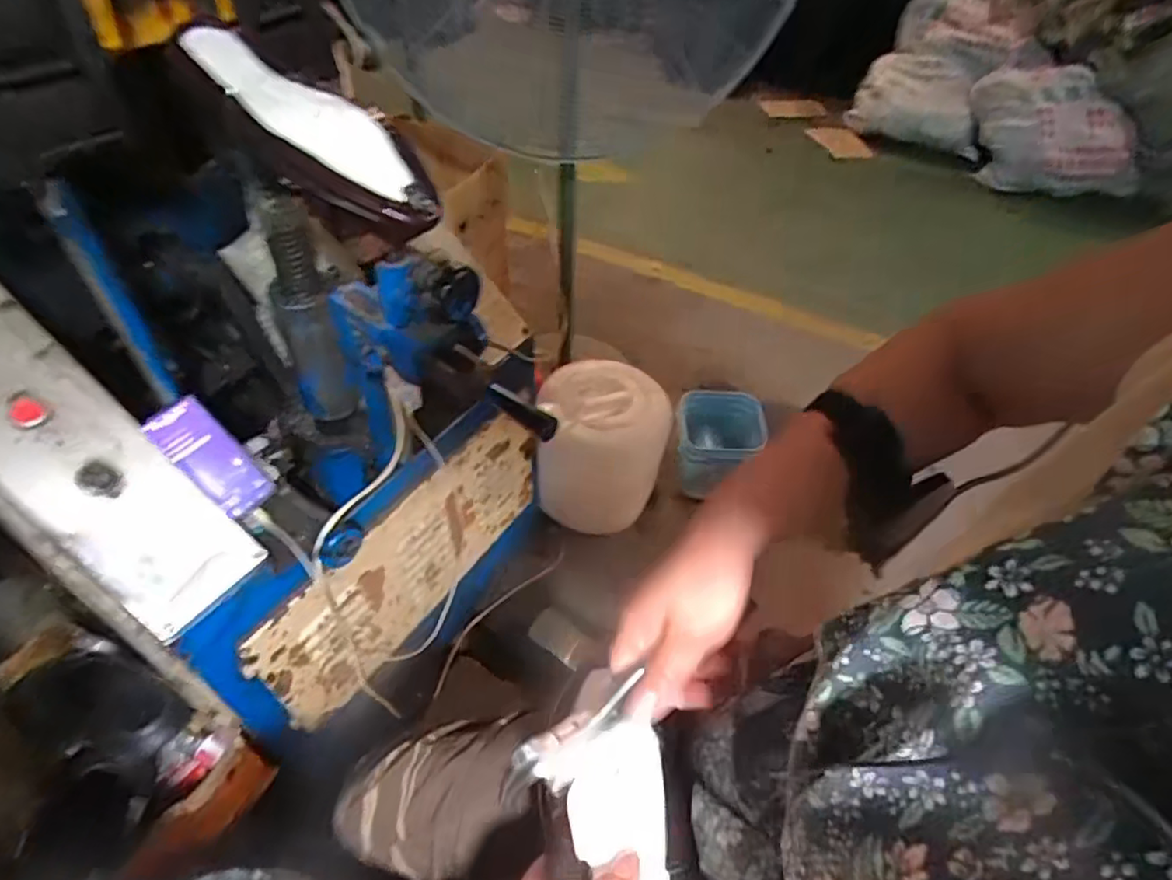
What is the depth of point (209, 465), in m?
0.76
